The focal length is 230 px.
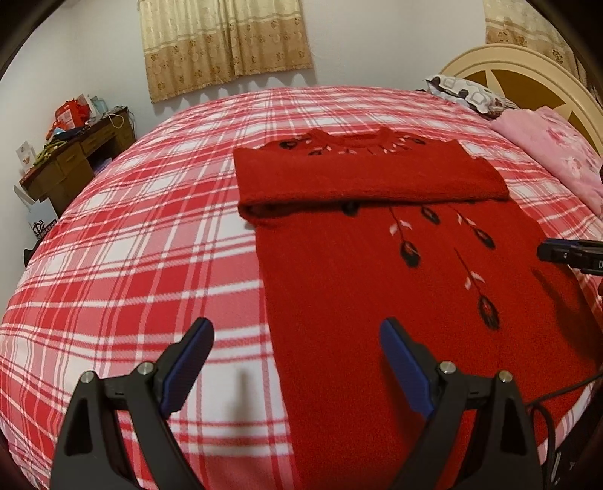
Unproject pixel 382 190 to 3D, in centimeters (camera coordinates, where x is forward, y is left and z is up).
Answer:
(22.3, -9.2, 7.0)

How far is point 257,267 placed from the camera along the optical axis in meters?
0.193

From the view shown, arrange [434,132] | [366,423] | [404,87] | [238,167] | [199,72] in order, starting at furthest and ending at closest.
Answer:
[404,87] > [199,72] > [434,132] > [238,167] > [366,423]

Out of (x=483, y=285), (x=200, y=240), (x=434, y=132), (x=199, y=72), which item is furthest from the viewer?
(x=199, y=72)

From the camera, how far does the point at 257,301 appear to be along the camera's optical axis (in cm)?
17.1

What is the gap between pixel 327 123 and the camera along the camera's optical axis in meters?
0.451

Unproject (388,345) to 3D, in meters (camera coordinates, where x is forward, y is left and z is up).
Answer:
(0.099, -0.045, -0.043)

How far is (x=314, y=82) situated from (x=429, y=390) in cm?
229.8

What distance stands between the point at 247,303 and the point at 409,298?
0.121 m

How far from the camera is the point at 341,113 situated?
51.9cm

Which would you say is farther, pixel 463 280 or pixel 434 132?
pixel 434 132

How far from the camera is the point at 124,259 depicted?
8.53 inches

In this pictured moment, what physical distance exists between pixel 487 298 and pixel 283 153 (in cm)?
31.1

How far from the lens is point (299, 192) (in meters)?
0.219

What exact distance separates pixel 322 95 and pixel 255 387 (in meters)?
0.981

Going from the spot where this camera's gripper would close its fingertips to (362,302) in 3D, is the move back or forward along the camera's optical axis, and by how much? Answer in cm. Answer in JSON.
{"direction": "forward", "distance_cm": 2.4}

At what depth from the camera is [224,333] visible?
155mm

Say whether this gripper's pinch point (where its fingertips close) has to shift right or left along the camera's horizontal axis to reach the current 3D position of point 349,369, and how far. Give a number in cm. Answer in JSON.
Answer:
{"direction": "right", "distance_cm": 3.3}

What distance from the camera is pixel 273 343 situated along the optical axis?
0.467ft

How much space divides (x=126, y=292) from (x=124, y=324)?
0.039 metres

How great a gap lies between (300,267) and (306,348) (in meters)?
0.064

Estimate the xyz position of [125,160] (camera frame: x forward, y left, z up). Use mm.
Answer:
(465, 464, 264)

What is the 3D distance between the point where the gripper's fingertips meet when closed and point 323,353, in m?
0.031

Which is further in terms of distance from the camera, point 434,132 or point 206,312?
point 434,132

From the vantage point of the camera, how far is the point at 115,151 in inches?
58.20

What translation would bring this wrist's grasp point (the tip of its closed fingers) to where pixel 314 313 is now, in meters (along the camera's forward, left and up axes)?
(0.022, -0.013, -0.003)

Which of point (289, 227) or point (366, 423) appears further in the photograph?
point (289, 227)
